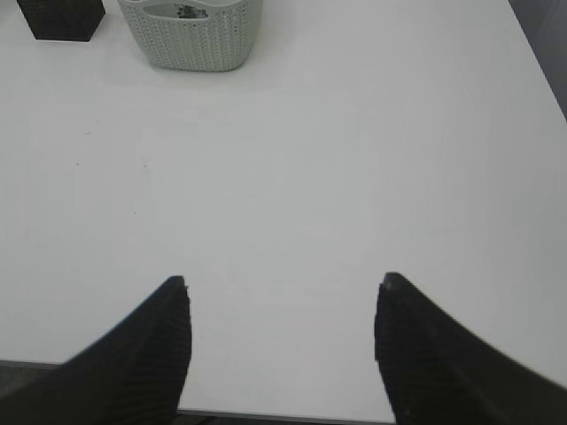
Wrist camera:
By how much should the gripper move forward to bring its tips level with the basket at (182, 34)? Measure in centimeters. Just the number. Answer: 40.6
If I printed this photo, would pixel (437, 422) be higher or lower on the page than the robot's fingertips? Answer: lower
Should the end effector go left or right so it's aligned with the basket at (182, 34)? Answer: left
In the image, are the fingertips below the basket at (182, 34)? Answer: yes
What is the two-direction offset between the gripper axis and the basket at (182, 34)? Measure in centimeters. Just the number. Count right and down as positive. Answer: (-9.9, -3.6)
